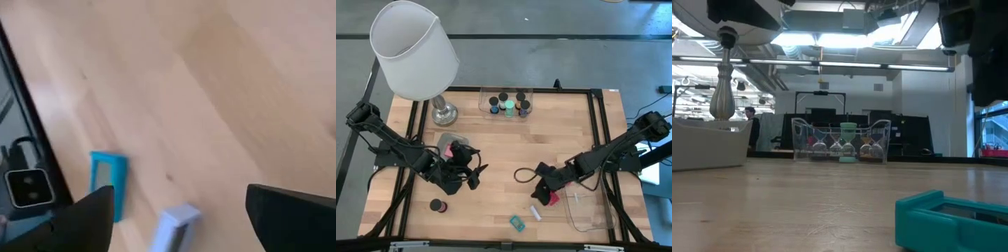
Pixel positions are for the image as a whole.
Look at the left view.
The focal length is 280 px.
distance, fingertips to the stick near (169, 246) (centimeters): 9.3
